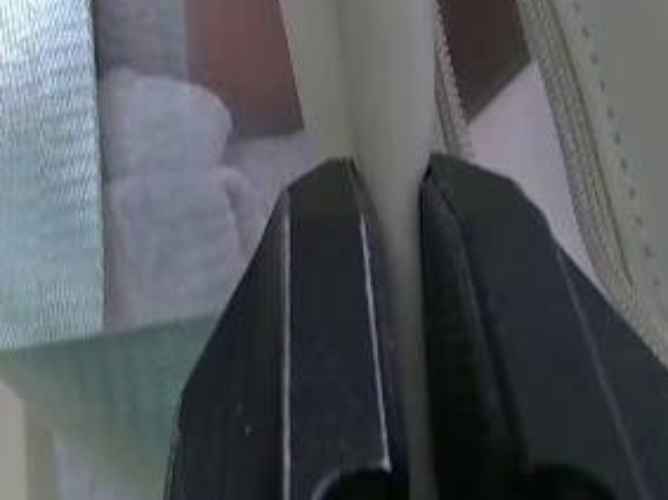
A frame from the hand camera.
The direct distance between the pouch near (607, 17) and pixel (326, 241) works out to 5.2cm.
Measured point to point, pixel (529, 354) and pixel (657, 154) are 4.9cm apart.
The real-world distance between pixel (135, 402) and pixel (76, 359) is approximately 0.8cm.
The camera sees the pouch near (607, 17) at a depth of 10.7cm.
The Euclidean distance from pixel (551, 100) to pixel (560, 262) measures 4.0cm.
